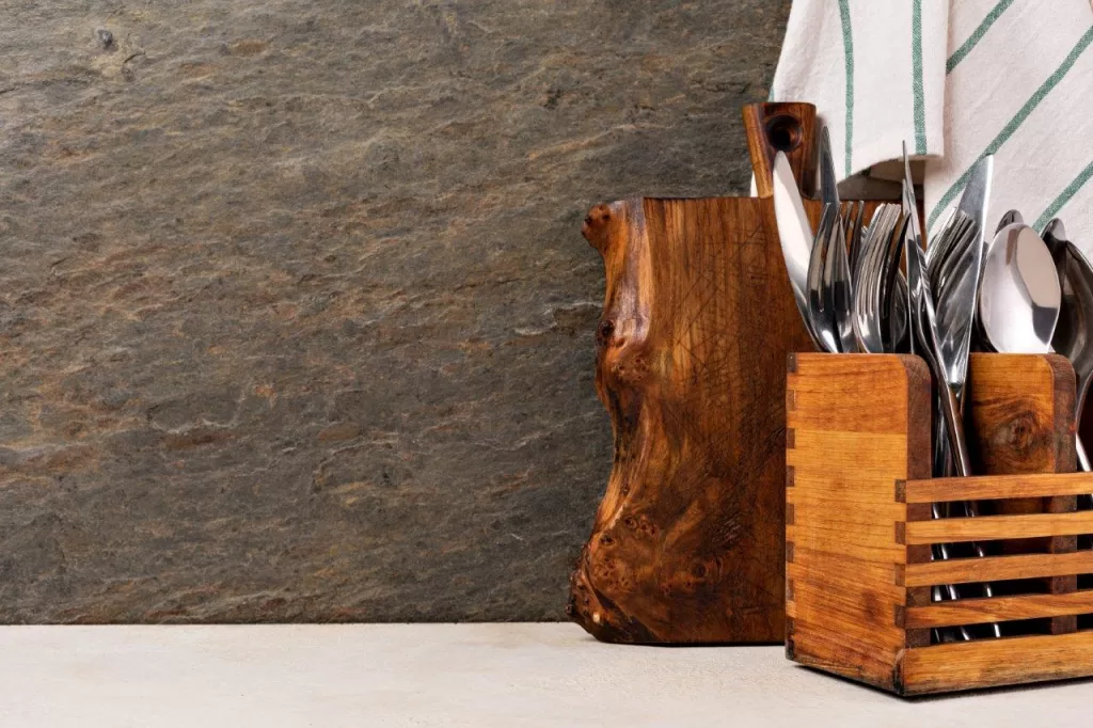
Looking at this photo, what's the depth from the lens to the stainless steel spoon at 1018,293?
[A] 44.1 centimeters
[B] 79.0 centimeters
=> [B]
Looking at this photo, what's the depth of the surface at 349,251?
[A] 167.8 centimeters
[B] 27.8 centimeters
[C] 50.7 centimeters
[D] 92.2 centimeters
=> [D]
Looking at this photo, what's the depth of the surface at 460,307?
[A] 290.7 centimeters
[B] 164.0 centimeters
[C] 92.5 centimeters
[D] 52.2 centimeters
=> [C]
